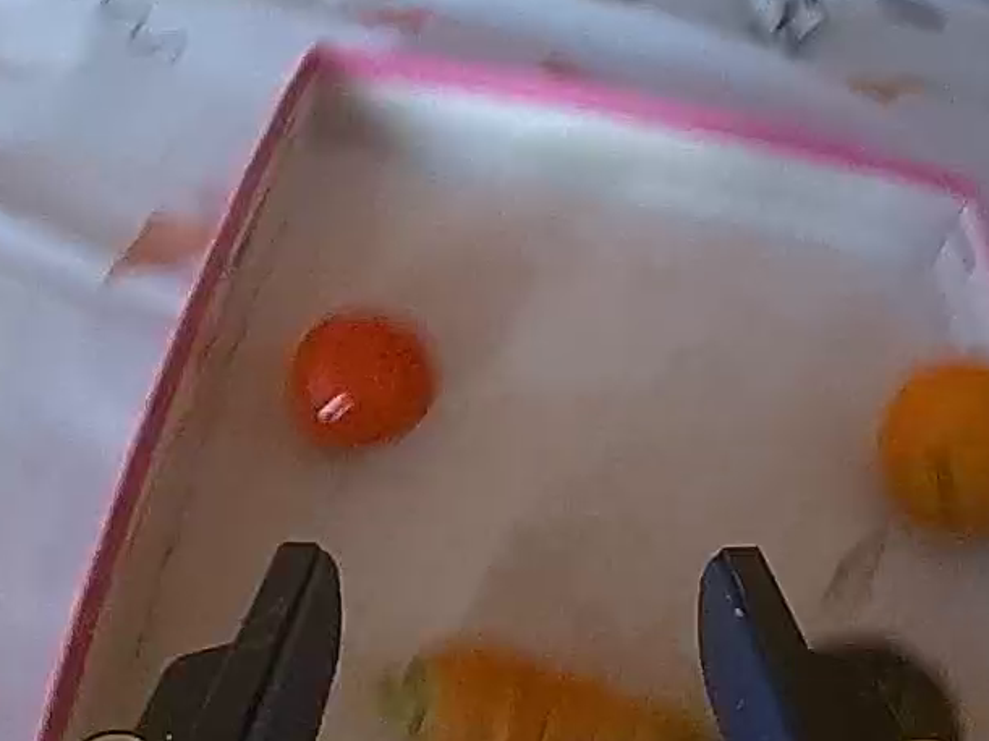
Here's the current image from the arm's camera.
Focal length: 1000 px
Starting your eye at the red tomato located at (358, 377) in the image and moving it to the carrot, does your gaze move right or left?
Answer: right
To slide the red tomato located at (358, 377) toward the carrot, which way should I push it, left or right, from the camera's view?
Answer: right
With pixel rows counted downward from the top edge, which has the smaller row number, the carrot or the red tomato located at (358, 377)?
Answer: the red tomato
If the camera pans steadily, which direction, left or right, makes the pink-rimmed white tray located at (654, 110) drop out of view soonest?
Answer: left
